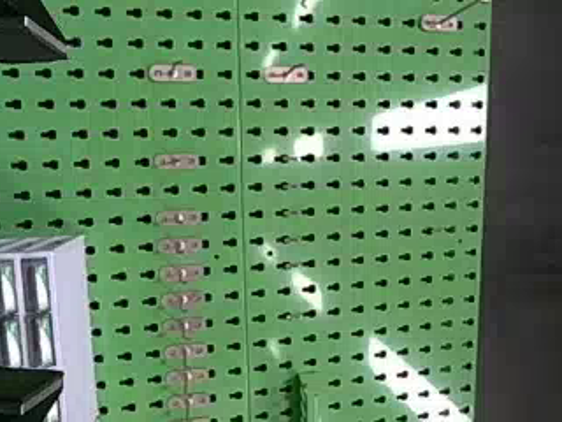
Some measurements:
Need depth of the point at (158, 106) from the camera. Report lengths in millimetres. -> 636 millimetres
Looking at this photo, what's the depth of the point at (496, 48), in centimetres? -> 83.4 centimetres
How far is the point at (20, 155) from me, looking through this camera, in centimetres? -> 59.3 centimetres
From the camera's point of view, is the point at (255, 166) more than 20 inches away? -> Yes
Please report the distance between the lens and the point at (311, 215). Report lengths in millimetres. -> 733 millimetres
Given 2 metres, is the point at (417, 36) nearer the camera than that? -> Yes
